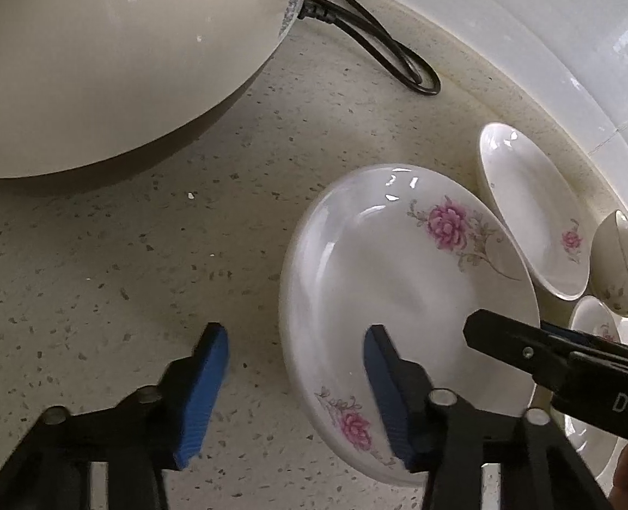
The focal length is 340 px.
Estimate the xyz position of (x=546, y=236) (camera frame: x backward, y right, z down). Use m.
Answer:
(-0.253, 0.211, -0.014)

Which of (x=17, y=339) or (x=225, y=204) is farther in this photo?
(x=225, y=204)

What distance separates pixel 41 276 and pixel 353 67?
0.858 ft

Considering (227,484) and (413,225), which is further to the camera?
(413,225)

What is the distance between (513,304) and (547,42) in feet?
0.882

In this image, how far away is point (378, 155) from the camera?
8.43 inches

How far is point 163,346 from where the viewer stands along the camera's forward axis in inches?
4.88

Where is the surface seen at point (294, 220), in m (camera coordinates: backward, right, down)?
(-0.171, -0.010, -0.017)

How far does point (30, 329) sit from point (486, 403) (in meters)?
0.218

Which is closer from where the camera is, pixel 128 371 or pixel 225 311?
pixel 128 371

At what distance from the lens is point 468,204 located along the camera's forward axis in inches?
7.05

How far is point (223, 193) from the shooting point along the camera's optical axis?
0.160m

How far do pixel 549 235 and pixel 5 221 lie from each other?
1.276 ft

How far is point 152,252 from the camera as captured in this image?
136 mm

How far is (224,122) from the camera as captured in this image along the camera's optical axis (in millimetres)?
176

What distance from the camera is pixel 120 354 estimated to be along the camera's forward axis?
0.115 meters

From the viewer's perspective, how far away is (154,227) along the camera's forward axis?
140 millimetres
